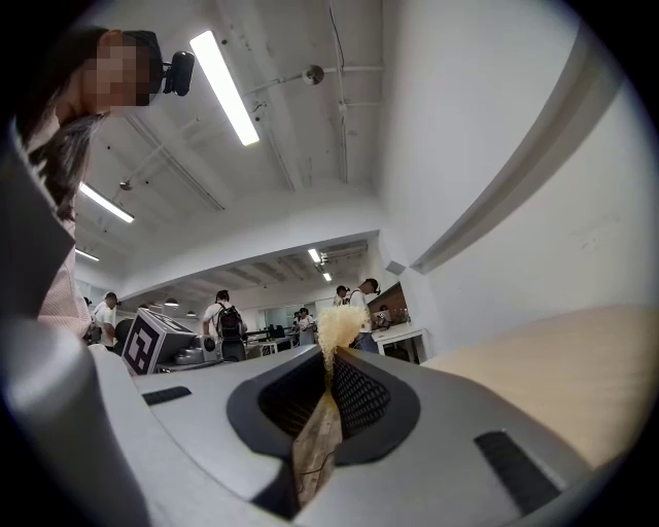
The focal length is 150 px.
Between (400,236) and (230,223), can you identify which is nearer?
(400,236)

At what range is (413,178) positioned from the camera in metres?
1.160

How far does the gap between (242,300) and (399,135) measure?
18.014 feet

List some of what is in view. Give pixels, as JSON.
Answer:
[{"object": "sponge", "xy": [337, 327]}]

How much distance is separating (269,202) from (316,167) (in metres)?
0.930

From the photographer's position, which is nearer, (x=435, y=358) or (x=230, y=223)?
(x=435, y=358)

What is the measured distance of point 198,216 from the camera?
2.437 metres

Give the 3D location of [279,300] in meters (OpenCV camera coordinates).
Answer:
(-1.573, 1.009, 4.628)

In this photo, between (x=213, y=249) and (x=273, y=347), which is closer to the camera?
(x=213, y=249)

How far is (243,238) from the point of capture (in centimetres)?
218.2

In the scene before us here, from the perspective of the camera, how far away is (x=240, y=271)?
13.809ft

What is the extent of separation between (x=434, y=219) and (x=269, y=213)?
7.148 ft

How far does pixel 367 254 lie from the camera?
413.4cm

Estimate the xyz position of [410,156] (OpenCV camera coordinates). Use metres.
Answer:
(0.680, -0.944, 1.081)

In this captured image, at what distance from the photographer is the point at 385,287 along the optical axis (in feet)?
10.087

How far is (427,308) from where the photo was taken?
1501mm

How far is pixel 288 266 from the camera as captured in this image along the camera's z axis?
4523mm

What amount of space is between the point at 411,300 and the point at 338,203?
165.5 cm
